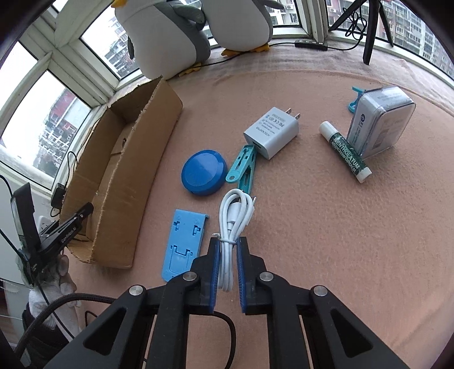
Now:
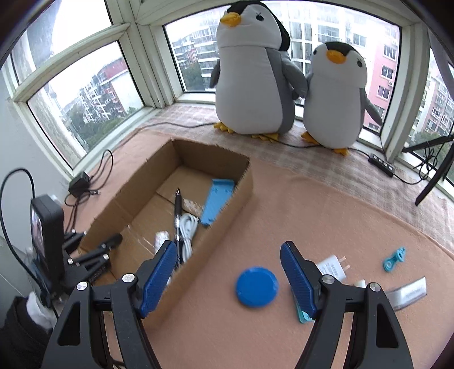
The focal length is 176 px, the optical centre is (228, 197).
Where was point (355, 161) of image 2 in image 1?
[280, 50]
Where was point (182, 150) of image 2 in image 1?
[119, 110]
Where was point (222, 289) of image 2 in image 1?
[173, 192]
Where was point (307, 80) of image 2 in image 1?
[201, 9]
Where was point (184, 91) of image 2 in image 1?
[119, 79]
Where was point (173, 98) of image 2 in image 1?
[112, 89]
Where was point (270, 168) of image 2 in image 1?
[197, 85]
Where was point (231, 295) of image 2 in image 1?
[183, 194]
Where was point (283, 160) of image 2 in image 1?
[208, 76]
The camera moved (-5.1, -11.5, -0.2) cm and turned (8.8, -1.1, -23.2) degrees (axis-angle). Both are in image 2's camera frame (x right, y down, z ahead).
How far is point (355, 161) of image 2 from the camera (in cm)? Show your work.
Same point in image 1: (280, 50)
Lens distortion: too large to triangulate
Depth ~ 28.5 cm
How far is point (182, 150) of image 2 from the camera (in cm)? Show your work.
Same point in image 1: (119, 110)
Lens distortion: too large to triangulate
Depth ~ 30.5 cm
